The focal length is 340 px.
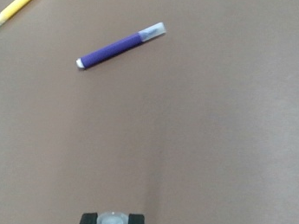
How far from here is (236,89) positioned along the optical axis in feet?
1.297

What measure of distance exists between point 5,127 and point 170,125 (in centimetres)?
23.5

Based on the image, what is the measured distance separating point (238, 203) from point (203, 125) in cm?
9.6

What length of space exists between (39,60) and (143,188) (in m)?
0.277

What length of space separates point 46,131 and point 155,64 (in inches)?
6.68

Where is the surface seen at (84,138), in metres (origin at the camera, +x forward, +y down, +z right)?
(0.416, 0.032, -0.081)

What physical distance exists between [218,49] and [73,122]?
0.208 meters

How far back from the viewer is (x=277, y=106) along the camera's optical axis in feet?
1.217

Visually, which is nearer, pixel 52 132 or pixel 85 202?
pixel 85 202

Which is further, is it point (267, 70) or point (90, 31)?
point (90, 31)

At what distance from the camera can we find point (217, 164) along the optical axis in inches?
13.95

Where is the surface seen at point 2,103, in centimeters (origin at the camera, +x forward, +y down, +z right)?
(48.6, -1.3, -21.6)

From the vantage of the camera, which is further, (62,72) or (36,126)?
(62,72)

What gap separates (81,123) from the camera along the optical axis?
0.428 m

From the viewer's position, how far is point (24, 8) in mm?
598

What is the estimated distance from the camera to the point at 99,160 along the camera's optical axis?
0.393 metres

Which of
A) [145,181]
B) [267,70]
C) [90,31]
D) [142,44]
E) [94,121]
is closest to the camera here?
[145,181]

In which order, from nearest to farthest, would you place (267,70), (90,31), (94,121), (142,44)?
(267,70)
(94,121)
(142,44)
(90,31)

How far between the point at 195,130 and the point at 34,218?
209 millimetres

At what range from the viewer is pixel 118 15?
1.701 ft

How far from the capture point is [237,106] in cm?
38.3

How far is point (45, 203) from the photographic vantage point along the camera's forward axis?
383 mm

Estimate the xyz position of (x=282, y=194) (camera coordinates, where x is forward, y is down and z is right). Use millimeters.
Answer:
(322, 78, 127)
